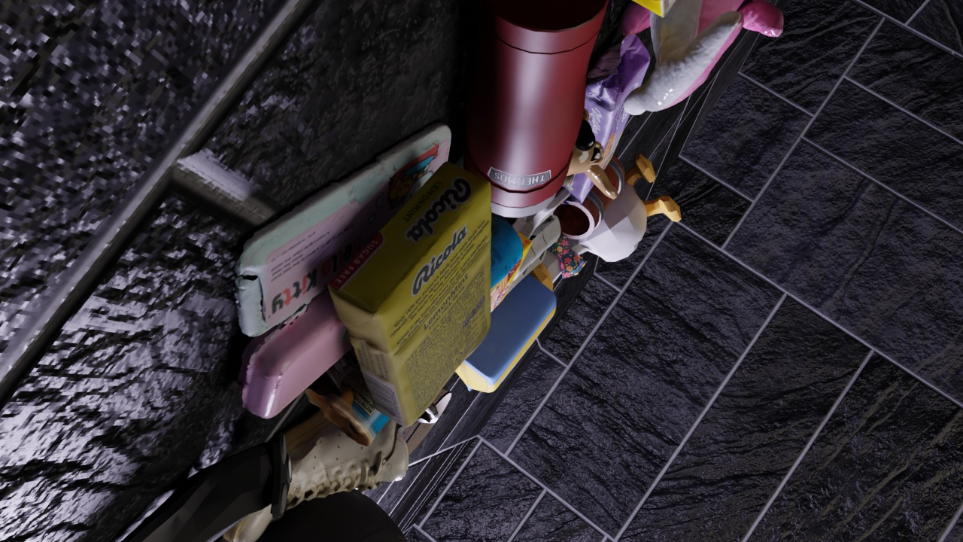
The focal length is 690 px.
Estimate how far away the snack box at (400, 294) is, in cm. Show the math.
Opposite edges: (453, 164), (402, 425)
True size across the view ≈ 18.7 cm
Size in pixels = √((453 - 402)² + (425 - 164)²) = 266 px
Distance from the camera = focal length × true size / size in pixels = 690 × 18.7 / 266 = 48.5 cm
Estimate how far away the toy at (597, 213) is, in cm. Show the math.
Opposite edges: (544, 282), (667, 195)
True size across the view ≈ 23.6 cm
Size in pixels = √((667 - 544)² + (282 - 195)²) = 151 px
Distance from the camera = focal length × true size / size in pixels = 690 × 23.6 / 151 = 107.8 cm
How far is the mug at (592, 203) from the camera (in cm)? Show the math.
Opposite edges: (619, 161), (562, 235)
True size across the view ≈ 12.9 cm
Size in pixels = √((619 - 562)² + (235 - 161)²) = 93 px
Distance from the camera = focal length × true size / size in pixels = 690 × 12.9 / 93 = 95.7 cm
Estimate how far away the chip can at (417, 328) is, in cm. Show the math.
Opposite edges: (507, 219), (368, 393)
True size across the view ≈ 19.5 cm
Size in pixels = √((507 - 368)² + (393 - 219)²) = 223 px
Distance from the camera = focal length × true size / size in pixels = 690 × 19.5 / 223 = 60.3 cm
